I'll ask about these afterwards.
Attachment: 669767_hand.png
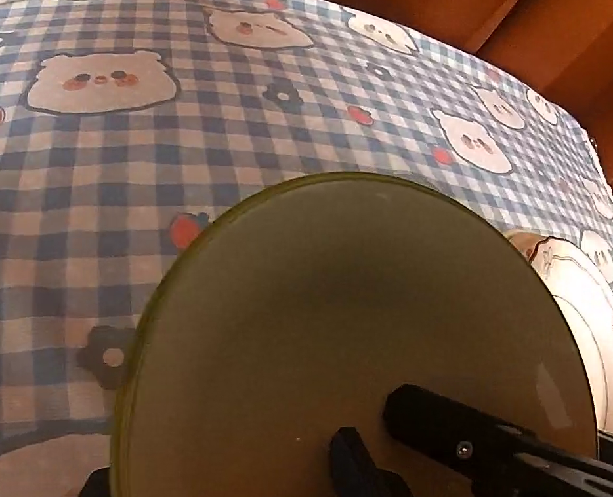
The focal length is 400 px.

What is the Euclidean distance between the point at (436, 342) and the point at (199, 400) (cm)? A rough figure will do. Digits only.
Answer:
8
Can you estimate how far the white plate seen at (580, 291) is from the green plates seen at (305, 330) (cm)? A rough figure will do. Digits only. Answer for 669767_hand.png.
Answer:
26
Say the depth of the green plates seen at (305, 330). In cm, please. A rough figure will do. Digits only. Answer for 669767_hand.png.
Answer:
11
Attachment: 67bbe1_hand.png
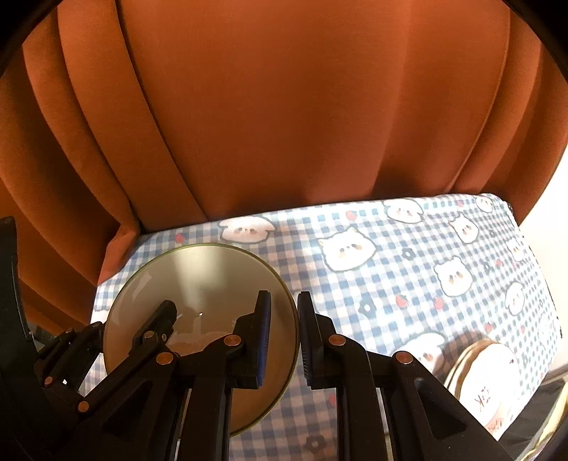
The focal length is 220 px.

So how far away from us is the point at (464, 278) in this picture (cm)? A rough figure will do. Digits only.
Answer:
32
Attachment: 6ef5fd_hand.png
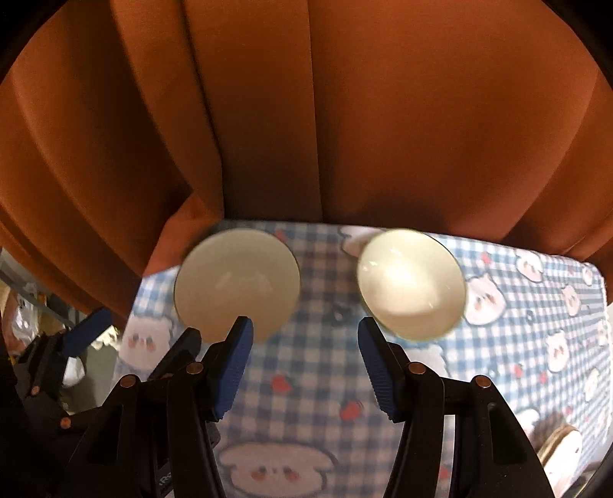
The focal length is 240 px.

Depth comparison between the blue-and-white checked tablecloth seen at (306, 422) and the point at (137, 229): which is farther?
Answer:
point at (137, 229)
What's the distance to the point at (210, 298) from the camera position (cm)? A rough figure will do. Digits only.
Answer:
24
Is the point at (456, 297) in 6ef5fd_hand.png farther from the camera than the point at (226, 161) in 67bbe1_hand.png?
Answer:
nope
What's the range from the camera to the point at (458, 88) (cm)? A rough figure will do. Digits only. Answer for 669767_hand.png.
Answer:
45
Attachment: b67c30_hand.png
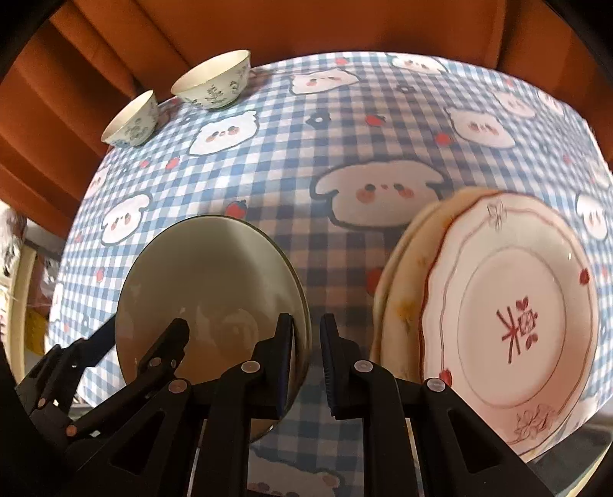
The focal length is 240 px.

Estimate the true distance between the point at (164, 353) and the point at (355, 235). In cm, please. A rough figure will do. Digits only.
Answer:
16
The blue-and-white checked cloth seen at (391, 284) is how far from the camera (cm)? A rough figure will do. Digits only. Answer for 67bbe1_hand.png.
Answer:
33
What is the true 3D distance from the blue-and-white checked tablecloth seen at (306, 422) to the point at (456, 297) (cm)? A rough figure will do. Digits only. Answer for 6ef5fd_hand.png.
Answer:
21
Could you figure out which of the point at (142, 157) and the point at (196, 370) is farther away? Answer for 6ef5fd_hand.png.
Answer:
point at (142, 157)
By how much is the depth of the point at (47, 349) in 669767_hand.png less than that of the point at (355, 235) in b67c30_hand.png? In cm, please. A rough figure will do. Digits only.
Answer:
5
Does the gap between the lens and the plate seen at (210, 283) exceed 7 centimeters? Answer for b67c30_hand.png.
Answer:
yep
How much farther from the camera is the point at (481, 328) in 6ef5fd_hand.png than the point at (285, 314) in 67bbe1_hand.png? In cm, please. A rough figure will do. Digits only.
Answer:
14
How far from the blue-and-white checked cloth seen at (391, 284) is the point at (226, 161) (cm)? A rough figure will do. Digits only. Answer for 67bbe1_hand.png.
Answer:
33
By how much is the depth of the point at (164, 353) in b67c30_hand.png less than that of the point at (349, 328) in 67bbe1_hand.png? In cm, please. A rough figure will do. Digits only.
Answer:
19
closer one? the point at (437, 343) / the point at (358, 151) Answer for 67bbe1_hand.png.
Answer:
point at (437, 343)
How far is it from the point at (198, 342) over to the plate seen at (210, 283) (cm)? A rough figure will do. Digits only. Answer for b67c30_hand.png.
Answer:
4
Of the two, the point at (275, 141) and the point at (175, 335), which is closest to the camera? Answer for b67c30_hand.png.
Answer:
point at (175, 335)
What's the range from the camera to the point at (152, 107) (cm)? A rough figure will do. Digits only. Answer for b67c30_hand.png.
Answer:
27
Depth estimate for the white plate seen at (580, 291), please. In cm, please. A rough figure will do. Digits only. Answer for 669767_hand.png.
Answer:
25
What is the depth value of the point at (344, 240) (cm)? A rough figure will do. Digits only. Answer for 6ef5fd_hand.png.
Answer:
33
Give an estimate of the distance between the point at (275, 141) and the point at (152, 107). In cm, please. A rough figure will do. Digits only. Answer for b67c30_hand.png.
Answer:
25
